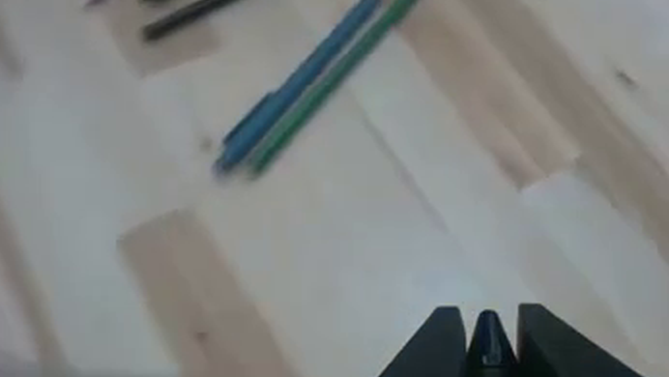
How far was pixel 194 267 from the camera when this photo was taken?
0.944 ft

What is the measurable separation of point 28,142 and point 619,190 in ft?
0.96

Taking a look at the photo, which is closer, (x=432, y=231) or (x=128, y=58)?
(x=432, y=231)

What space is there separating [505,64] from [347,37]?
9.0 cm

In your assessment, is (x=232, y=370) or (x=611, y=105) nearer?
(x=232, y=370)

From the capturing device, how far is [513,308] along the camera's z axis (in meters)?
0.28

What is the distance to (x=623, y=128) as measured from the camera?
0.33 m

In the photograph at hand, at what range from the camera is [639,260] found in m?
0.29

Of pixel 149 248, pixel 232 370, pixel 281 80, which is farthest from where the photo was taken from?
pixel 281 80

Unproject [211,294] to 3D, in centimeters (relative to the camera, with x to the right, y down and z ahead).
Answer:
(-5.2, 4.7, 28.2)

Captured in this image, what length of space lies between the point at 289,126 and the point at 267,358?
4.52 inches

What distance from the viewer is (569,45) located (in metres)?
0.36

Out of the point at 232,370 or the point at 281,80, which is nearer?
the point at 232,370

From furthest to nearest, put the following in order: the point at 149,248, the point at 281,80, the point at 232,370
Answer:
the point at 281,80 > the point at 149,248 > the point at 232,370

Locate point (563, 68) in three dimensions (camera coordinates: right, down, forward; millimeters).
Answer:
(132, -69, 350)

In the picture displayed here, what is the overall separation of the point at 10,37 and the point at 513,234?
0.27m

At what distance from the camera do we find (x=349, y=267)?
289mm

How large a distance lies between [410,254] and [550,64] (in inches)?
5.77

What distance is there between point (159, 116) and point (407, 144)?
123 millimetres

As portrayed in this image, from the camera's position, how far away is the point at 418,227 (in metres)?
0.30

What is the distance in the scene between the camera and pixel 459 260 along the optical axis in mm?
292

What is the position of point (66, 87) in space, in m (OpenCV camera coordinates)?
(-0.129, -0.049, 0.331)

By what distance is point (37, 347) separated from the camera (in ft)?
0.89
